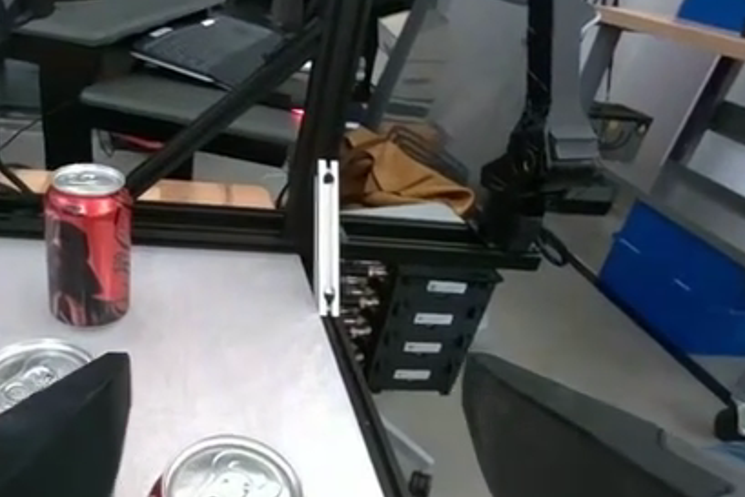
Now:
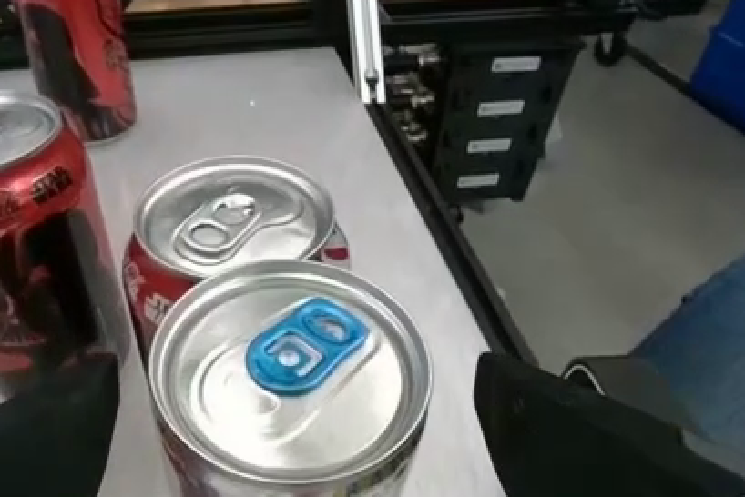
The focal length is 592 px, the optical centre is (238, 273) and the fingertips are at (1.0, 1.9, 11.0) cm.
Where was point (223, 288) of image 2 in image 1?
out of view
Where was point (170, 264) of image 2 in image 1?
out of view
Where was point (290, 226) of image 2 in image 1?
out of view
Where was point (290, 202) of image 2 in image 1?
[273, 482]
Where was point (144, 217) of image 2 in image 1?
[168, 480]
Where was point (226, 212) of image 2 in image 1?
[228, 487]
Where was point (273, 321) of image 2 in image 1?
out of view
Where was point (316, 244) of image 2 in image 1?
out of view
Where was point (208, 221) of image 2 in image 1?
[216, 495]
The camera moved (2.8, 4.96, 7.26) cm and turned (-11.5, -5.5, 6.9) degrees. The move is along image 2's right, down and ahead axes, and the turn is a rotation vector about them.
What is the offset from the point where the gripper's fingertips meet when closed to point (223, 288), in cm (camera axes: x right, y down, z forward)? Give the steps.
Same point in image 1: out of view, so can't triangulate
Estimated depth ≈ 11.7 cm
Right of the camera = (x − centre x) × depth / focal length = (223 − 238) × 11.7 / 592 = -0.3 cm
Down from the camera = (y − centre y) × depth / focal length = (288 − 273) × 11.7 / 592 = 0.3 cm
Offset = (right, down, depth) − fingertips = (-0.3, 0.3, 11.7) − (1.0, 1.9, 11.0) = (-1.3, -1.6, 0.7) cm
Between the fingers? maybe
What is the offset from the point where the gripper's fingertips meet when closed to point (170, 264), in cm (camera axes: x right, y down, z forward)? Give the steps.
Same point in image 1: out of view, so can't triangulate
Estimated depth ≈ 14.5 cm
Right of the camera = (x − centre x) × depth / focal length = (170 − 238) × 14.5 / 592 = -1.7 cm
Down from the camera = (y − centre y) × depth / focal length = (264 − 273) × 14.5 / 592 = -0.2 cm
Offset = (right, down, depth) − fingertips = (-1.7, -0.2, 14.5) − (1.0, 1.9, 11.0) = (-2.7, -2.1, 3.5) cm
Between the fingers? no
